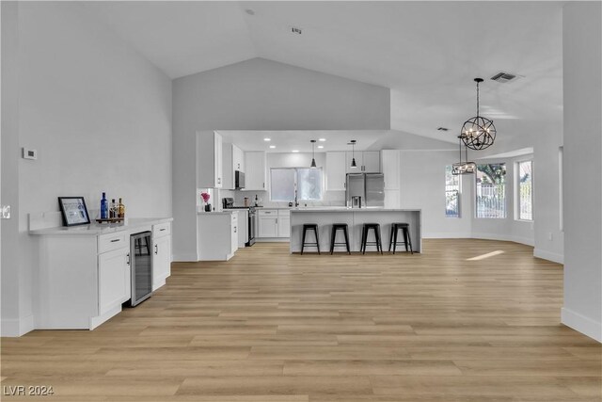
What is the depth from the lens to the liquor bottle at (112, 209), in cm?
415.0
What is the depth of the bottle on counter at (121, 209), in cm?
414.1
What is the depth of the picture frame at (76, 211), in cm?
356.2
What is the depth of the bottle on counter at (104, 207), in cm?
400.4
